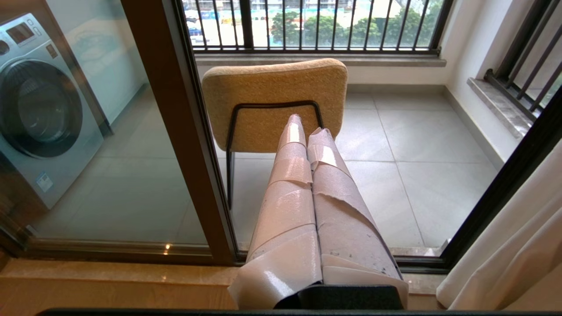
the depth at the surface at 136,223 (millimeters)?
It's 1203 mm away.

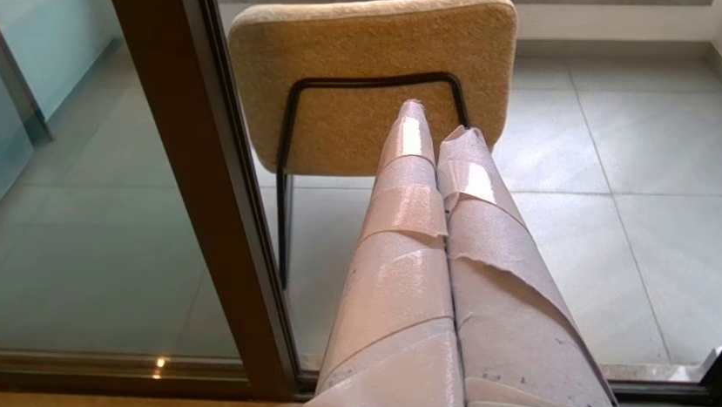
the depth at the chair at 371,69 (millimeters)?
It's 1111 mm away.

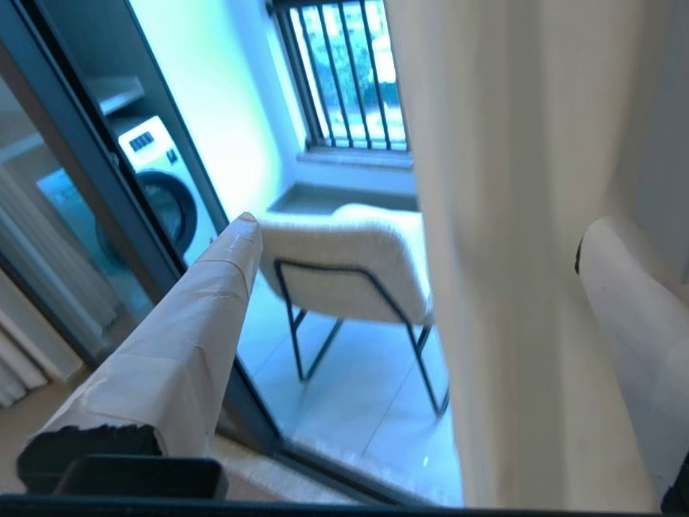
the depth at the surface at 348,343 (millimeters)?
It's 2085 mm away.

